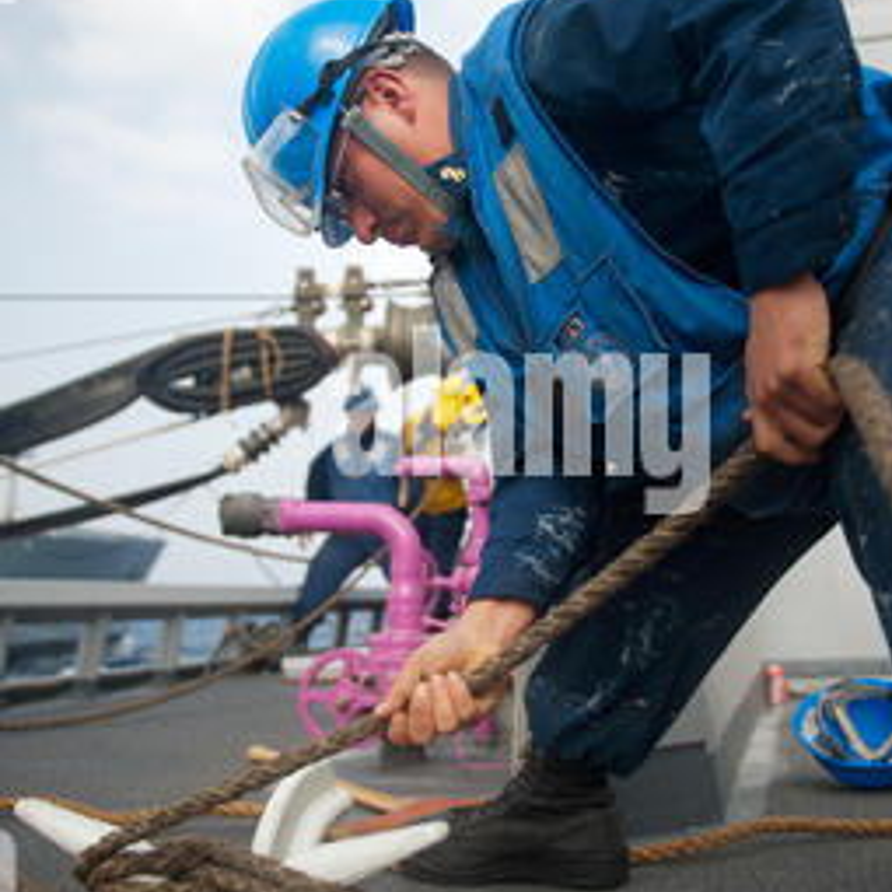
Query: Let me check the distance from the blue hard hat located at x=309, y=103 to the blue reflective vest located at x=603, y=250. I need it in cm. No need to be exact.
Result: 52 cm.
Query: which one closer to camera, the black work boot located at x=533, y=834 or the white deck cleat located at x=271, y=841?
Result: The white deck cleat.
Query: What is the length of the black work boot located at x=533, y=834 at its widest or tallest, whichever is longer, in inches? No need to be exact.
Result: 11 in.
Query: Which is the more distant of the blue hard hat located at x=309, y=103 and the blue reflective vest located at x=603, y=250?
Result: The blue hard hat.
